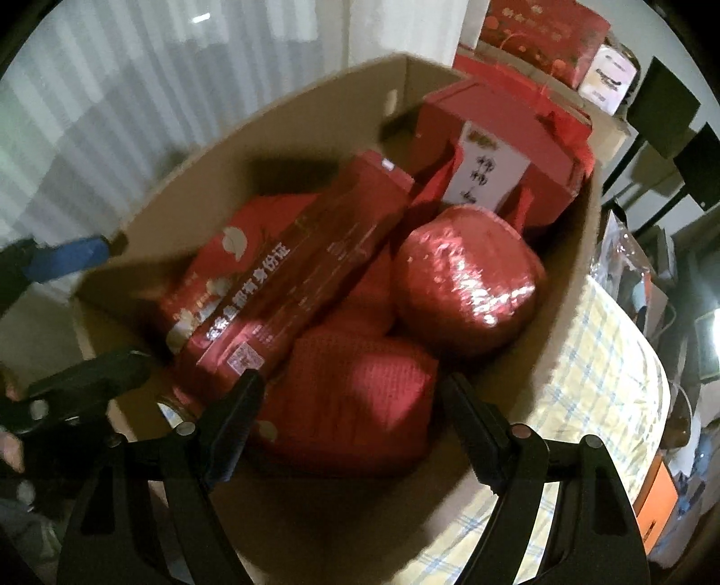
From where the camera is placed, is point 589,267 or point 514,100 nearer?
point 589,267

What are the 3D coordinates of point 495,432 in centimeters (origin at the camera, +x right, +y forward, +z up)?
(4.4, 7.1, -4.2)

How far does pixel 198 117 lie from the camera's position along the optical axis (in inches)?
10.39

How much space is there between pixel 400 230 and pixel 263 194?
120mm

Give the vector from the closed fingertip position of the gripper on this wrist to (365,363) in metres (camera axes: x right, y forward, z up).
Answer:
(0.005, 0.003, 0.005)

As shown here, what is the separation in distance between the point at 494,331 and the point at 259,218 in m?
0.185

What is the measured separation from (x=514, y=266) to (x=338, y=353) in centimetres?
10.3

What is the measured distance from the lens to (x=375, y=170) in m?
0.214

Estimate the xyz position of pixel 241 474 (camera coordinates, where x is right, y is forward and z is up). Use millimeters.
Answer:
(-74, 147, -117)

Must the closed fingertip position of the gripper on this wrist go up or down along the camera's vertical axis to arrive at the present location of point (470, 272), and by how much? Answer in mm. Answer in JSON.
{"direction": "up", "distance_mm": 50}

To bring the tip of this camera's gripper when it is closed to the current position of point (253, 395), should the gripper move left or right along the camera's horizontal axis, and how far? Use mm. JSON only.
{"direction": "left", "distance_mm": 40}

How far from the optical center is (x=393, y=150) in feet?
0.944

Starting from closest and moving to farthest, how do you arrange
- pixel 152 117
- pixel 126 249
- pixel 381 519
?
pixel 381 519
pixel 126 249
pixel 152 117

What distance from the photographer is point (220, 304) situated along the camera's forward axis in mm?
181

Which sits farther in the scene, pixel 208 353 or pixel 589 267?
pixel 208 353

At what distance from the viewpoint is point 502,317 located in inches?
5.18

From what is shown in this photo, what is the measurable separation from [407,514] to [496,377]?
8.3cm

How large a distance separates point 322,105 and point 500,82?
40.6 cm

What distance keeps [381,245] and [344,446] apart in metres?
0.144

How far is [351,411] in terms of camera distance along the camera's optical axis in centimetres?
12.4

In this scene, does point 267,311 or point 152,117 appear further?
point 152,117

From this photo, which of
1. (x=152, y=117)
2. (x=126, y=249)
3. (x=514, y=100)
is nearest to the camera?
(x=126, y=249)

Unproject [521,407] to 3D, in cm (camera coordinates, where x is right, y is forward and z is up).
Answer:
(6.8, 9.2, -4.4)

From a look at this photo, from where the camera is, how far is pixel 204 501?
46 millimetres

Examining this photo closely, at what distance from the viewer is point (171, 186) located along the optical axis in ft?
0.462

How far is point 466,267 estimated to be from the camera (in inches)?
5.19

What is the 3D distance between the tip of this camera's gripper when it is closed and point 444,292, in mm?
61
